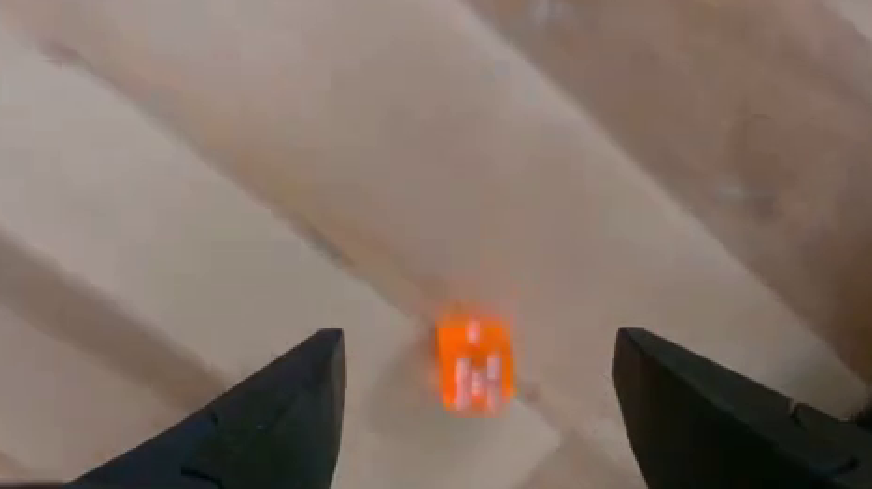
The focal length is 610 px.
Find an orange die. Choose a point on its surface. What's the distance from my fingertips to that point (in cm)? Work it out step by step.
Where the fingertips would meet: at (491, 348), depth ≈ 10.9 cm
Orange die: at (477, 368), depth ≈ 12.9 cm
Forward = object depth - fingertip depth = 12.9 - 10.9 = 2.0 cm
Right of the fingertips ≈ -0.1 cm
Down from the fingertips ≈ 0.8 cm
Distance = √(forward² + right² + down²) = √(2.0² + (-0.1)² + 0.8²) = 2.2 cm
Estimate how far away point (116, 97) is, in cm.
11.2
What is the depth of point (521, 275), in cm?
12.9
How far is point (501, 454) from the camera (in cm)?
14.4
